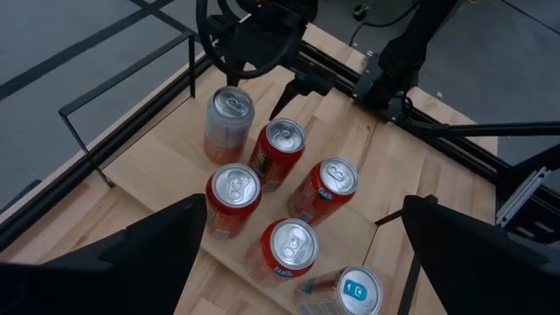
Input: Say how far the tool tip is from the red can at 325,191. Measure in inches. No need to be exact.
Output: 10 inches
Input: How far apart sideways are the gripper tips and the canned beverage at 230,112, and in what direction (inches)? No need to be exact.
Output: Left 3 inches
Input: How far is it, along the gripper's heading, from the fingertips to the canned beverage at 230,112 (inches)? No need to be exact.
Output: 11 inches
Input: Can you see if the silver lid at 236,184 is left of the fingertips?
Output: Yes
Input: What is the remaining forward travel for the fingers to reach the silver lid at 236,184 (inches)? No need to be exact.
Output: 8 inches
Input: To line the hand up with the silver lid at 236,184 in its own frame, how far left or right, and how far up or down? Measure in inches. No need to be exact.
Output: Left 2 inches and down 3 inches
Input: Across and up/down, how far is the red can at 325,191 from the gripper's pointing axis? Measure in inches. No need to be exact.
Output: Right 2 inches and down 4 inches
